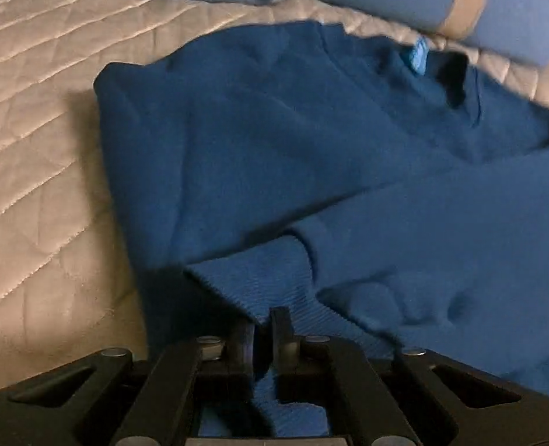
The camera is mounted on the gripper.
**Question:** Would you say the dark blue sweater @ (327, 158) lies more than 120 mm from where the camera is?
**Answer:** yes

**Question:** Can you see whether point (58, 120) or point (130, 320) is farther from the camera?
**Answer:** point (58, 120)

**Question:** I want to know how far point (87, 146) is from the camera. [mm] Leave out the unit.
**Answer:** 229

**Question:** What depth would a depth sensor at the camera report for point (14, 164), in mm? Leave out the unit.
**Answer:** 208

